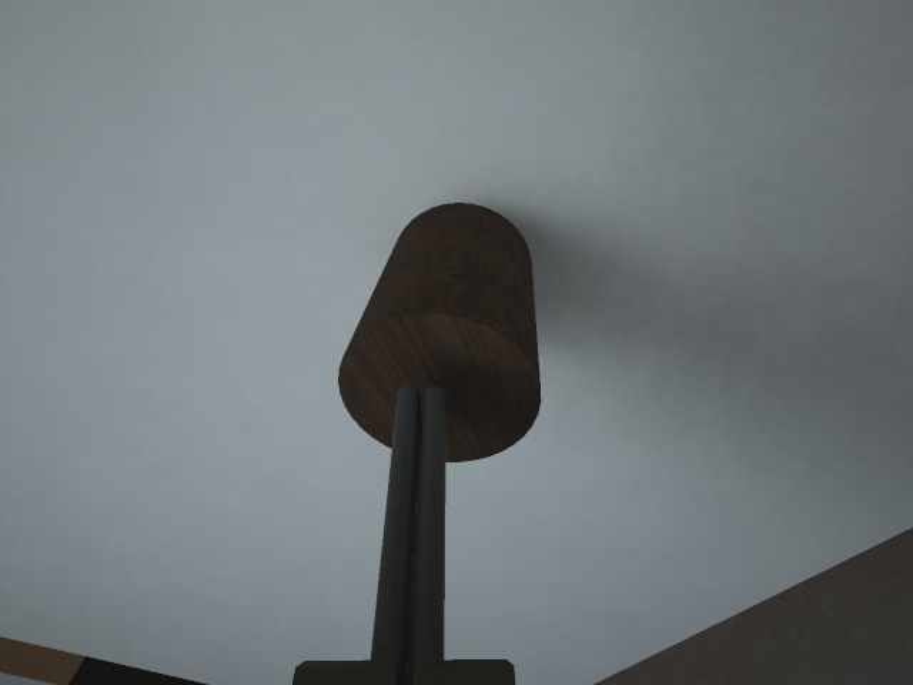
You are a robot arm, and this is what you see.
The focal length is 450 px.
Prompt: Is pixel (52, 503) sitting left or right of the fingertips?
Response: Left.

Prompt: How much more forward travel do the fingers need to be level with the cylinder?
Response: 0.5 inches.

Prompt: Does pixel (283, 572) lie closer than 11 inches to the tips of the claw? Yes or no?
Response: No.

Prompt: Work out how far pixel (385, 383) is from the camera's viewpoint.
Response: 5.1 inches.

